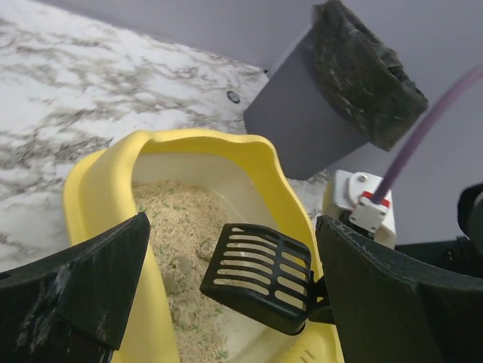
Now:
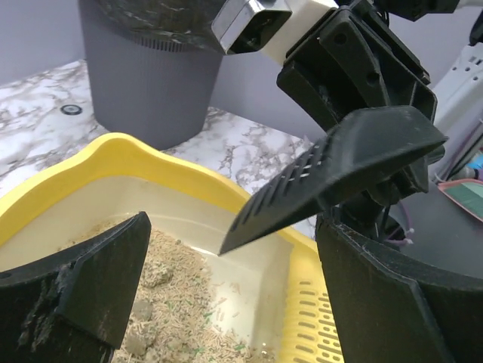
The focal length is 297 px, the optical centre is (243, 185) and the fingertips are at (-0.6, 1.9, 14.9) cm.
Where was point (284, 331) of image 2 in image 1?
out of view
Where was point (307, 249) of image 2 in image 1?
[328, 331]
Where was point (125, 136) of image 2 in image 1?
[272, 148]
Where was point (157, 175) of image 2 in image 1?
[265, 188]
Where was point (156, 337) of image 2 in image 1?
[180, 292]
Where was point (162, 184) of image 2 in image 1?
[262, 197]
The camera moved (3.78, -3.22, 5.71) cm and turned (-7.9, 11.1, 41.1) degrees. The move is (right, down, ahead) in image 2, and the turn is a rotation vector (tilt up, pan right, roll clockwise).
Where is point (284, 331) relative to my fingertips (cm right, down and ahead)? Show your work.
In image 1: out of view, so can't triangulate
Depth by eye: about 29.2 cm
Right of the camera: about 4.1 cm
Down from the camera: about 14.5 cm
Offset = (right, down, depth) - fingertips = (4.1, 14.5, 29.2) - (-0.6, 1.9, 14.9) = (4.7, 12.6, 14.3) cm
Between the fingers? no
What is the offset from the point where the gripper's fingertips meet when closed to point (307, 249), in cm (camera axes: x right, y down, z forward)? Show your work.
In image 1: (328, 331)
Lens distortion: small
With the camera's turn undone = (328, 331) rotated by (7.9, -11.1, -41.1) degrees = (324, 217)
Disparity in y = 217 - 249 = -32 px
Pixels from centre = 217 - 185 = 32 px
Depth = (focal length * move down - pixels from centre * move ahead) / disparity = (297 * (-3.22) - 32 * 5.71) / (-32) = (-956.34 - 182.72) / (-32) = -1139.06 / (-32) = 35.6 cm
Right of the camera = (x - centre x) * depth / focal length = (307 - 243) * 35.6 / 297 = 7.7 cm
Down from the camera = (y - centre y) * depth / focal length = (249 - 185) * 35.6 / 297 = 7.7 cm
Offset = (right, down, depth) - fingertips = (7.7, 7.7, 35.6) - (-0.6, 1.9, 14.9) = (8.3, 5.8, 20.7) cm
Between the fingers? no
